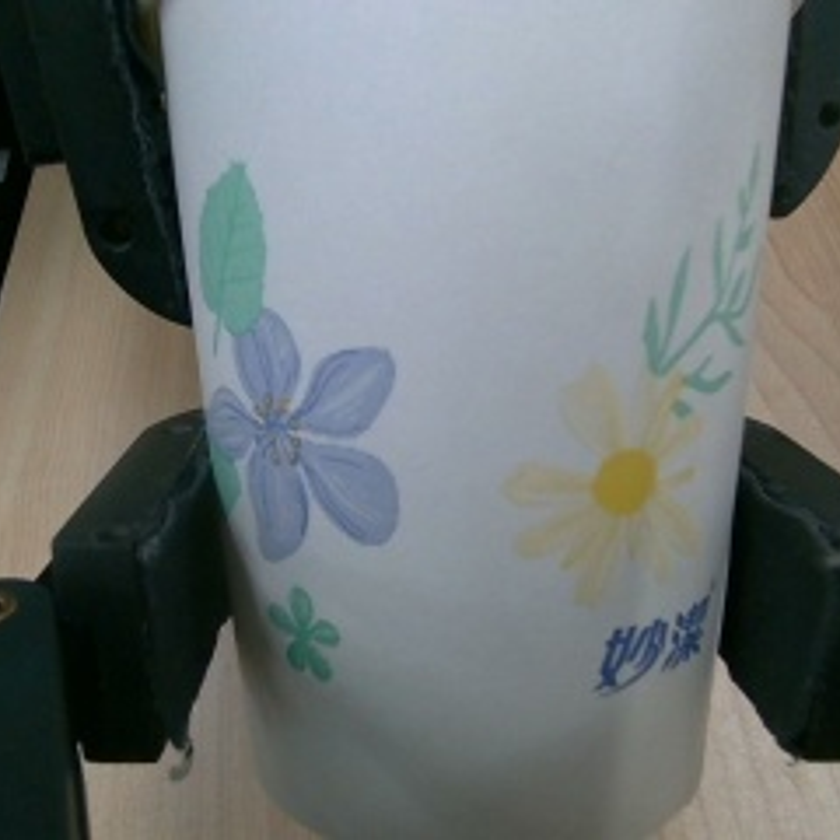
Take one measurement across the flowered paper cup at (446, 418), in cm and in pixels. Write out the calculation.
Real size ≈ 4.6 cm
Opposite edges: (208, 418), (740, 418)
Size in pixels = 740 − 208 = 532 px
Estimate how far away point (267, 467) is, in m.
0.062
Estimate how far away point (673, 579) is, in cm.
6.3
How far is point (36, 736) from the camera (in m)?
0.050
